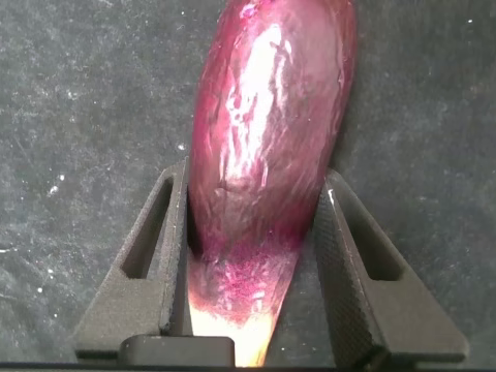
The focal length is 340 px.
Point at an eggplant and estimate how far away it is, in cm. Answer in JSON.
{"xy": [274, 84], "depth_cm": 8.9}
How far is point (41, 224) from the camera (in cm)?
13.6
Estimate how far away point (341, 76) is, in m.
0.092
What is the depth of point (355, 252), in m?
0.085
